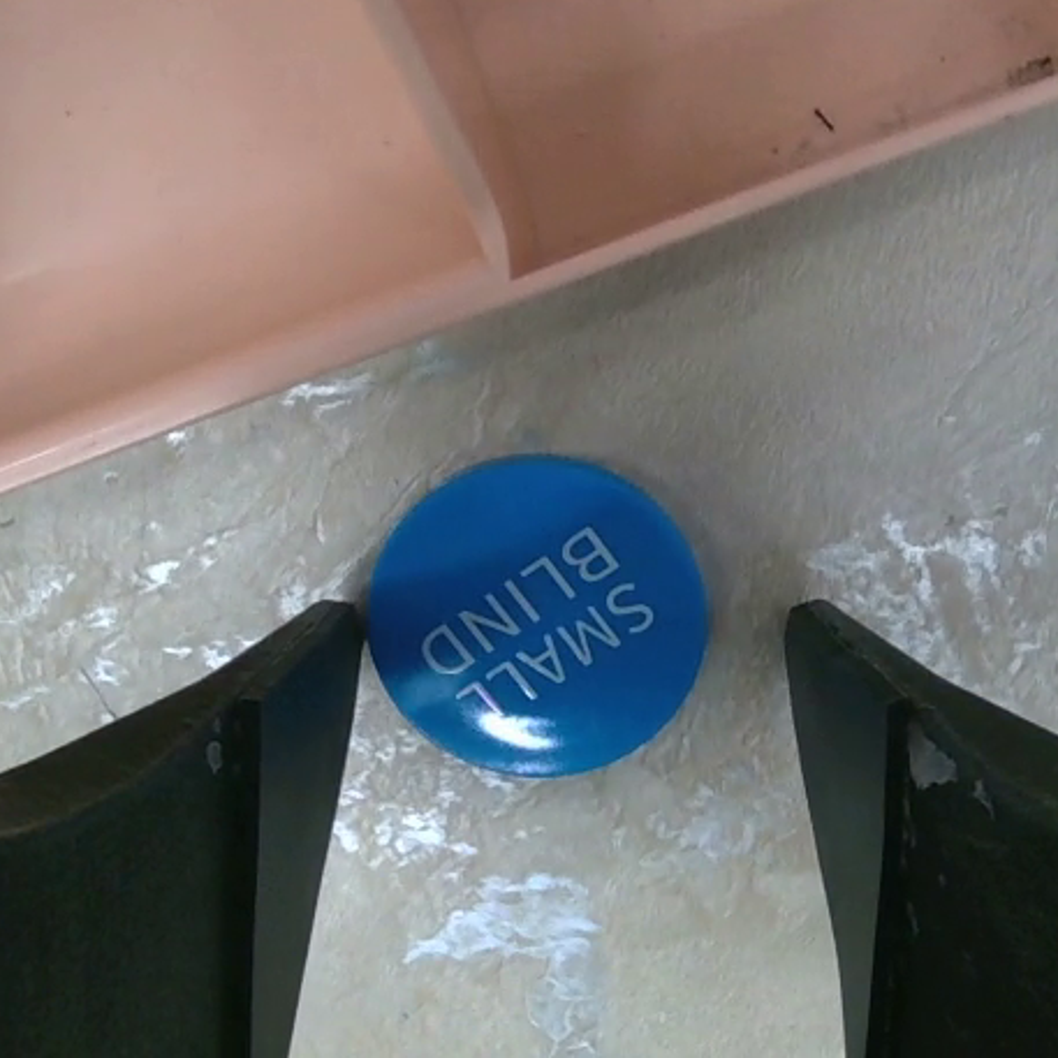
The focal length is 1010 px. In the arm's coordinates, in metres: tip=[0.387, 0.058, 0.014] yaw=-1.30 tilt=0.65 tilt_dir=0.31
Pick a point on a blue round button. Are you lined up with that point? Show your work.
Blue round button: at (533, 600)
Going straight down, the gripper lands at: (572, 621)
Error right in the picture ≈ -0.005 m
Error up in the picture ≈ 0.004 m
Picture right, in the arm's axes = (cos(yaw), sin(yaw)) = (cos(-1.30), sin(-1.30)) = (0.267, -0.964)
Picture up, in the arm's axes = (-sin(yaw), cos(yaw)) = (0.964, 0.267)
Move = error right * picture right + error up * picture up = -0.005 * (0.267, -0.964) + 0.004 * (0.964, 0.267) = (0.003, 0.006) m
New position = tip + move = (0.387, 0.058) + (0.003, 0.006) = (0.390, 0.064) m
Distance to move = sqrt(0.003^2 + 0.006^2) = 0.007 m
Lined up (within 0.02 m)? 0.007 < 0.02, so yes
